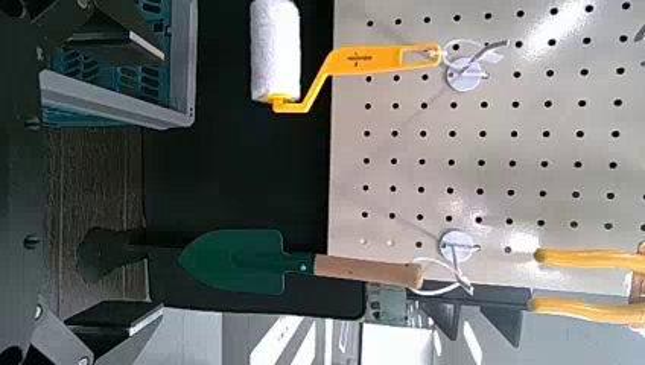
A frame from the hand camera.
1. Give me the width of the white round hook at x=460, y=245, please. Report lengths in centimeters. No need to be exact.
3 cm.
